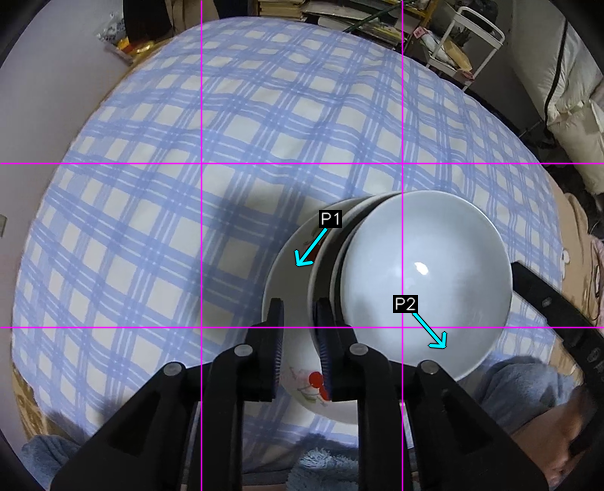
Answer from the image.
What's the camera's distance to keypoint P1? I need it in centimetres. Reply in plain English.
The distance between the lens and keypoint P1 is 16.0 centimeters.
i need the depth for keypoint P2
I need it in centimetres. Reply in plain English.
The camera sees keypoint P2 at a depth of 12.0 centimeters.
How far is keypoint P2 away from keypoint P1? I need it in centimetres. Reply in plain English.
Between keypoint P2 and keypoint P1, the distance is 11.5 centimeters.
